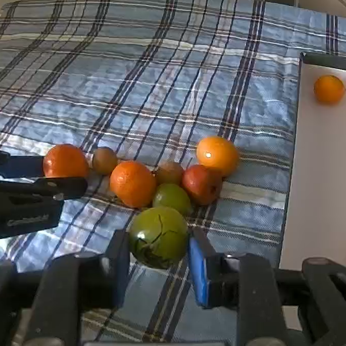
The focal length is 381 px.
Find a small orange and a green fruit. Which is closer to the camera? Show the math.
Small orange: pixel (330, 88), depth ≈ 36.0 cm
Green fruit: pixel (158, 243), depth ≈ 13.8 cm
Comparison: 13.8 < 36.0
Closer: green fruit
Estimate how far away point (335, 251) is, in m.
0.247
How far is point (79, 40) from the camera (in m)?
0.543
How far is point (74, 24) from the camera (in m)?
0.573
